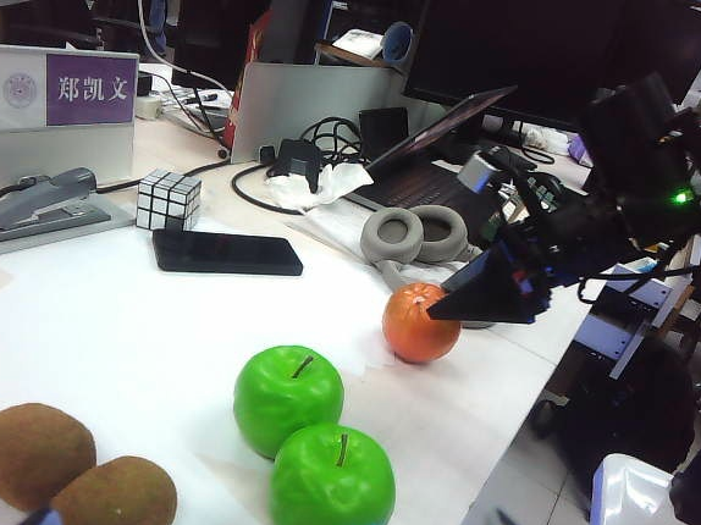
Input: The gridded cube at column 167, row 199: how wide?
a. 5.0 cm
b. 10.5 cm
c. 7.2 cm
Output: c
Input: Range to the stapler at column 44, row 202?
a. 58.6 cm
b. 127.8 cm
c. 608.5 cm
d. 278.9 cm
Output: a
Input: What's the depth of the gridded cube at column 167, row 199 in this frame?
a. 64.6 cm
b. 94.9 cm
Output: a
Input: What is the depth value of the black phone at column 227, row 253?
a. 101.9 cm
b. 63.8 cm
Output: b
